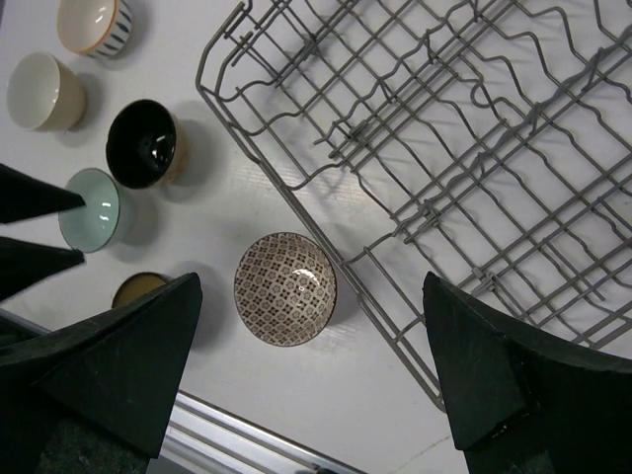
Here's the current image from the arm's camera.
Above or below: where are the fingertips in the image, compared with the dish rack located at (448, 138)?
below

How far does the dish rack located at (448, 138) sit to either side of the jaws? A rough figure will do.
right by 13 centimetres

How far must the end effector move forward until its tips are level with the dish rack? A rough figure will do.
26 centimetres

